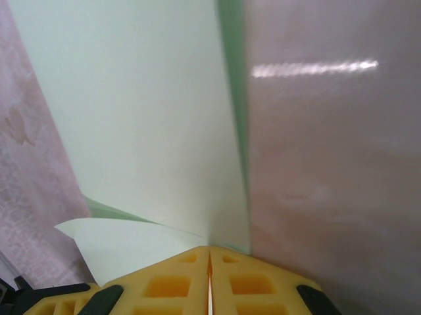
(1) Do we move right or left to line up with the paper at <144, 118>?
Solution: Left, as far as I can tell.
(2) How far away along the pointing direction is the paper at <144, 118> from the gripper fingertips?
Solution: 0.7 in in the pointing direction.
